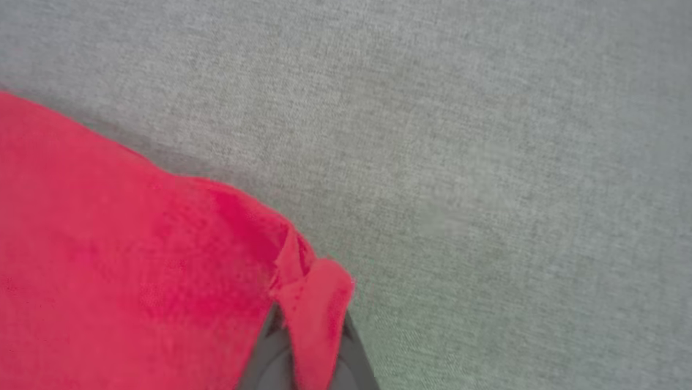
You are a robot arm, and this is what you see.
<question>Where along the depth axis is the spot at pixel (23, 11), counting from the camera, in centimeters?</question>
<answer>The z-distance from the camera to the spot at pixel (23, 11) is 15.3 cm.</answer>
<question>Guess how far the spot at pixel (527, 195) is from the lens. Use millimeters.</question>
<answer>The spot at pixel (527, 195) lies at roughly 157 mm from the camera.</answer>
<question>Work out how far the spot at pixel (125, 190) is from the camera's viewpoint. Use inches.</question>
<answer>From where the picture was taken, the spot at pixel (125, 190) is about 5.0 in away.</answer>
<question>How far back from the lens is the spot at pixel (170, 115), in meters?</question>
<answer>From the lens, the spot at pixel (170, 115) is about 0.147 m away.</answer>
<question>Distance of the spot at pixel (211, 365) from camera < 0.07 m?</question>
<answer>No</answer>
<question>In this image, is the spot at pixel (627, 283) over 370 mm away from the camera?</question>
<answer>No</answer>
